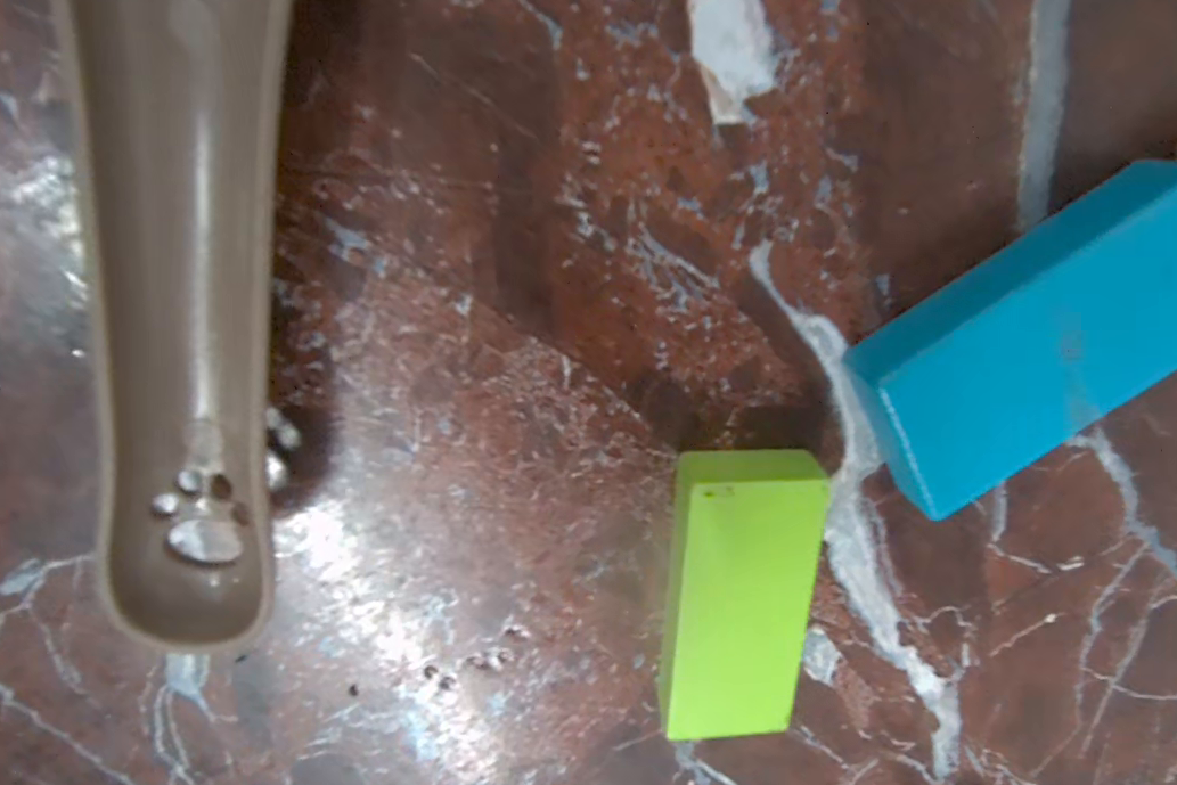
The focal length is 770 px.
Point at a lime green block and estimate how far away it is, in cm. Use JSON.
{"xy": [742, 598], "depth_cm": 13.3}
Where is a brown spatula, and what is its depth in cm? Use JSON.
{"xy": [179, 256], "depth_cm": 8.8}
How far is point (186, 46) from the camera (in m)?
0.08
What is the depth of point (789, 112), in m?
0.12
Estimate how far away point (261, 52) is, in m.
0.08
